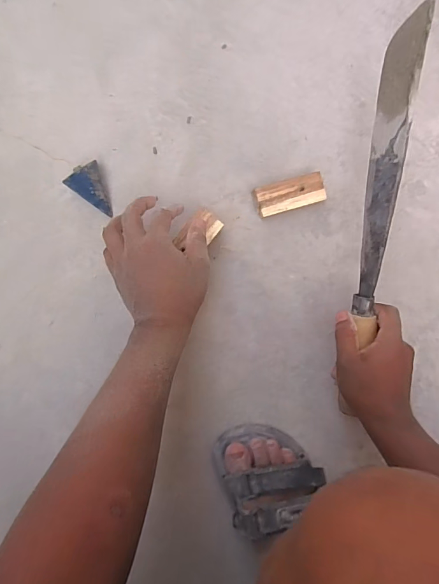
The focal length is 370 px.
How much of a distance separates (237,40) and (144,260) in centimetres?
32.5

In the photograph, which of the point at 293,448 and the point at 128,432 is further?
the point at 293,448

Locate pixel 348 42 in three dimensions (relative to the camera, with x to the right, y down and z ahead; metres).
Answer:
(0.159, -0.313, 0.467)

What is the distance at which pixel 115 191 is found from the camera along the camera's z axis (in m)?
0.456

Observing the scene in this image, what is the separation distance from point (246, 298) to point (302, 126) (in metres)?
0.228

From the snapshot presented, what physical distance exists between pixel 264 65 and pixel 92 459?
474mm

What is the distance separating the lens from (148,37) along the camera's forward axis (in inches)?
17.69

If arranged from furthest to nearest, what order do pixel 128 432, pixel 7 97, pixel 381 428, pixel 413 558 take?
pixel 7 97, pixel 381 428, pixel 128 432, pixel 413 558

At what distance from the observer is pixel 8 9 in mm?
434

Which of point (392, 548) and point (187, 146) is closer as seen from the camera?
point (392, 548)

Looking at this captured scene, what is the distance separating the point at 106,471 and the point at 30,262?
0.296 meters

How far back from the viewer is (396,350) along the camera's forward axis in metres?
0.399

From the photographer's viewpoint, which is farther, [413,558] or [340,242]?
[340,242]

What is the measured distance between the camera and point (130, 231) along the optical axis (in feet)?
1.190

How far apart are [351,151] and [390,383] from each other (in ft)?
0.922

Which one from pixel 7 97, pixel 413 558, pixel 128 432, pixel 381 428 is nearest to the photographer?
pixel 413 558

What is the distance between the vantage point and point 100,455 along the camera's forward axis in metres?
0.274

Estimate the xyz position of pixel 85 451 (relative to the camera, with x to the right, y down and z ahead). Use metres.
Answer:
(-0.101, 0.120, 0.275)

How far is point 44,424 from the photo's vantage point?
1.542ft

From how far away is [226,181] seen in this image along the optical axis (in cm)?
46.7

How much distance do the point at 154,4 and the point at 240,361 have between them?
0.463m

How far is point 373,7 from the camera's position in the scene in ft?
1.542

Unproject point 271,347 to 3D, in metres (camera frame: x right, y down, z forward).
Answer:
(0.065, 0.070, 0.480)
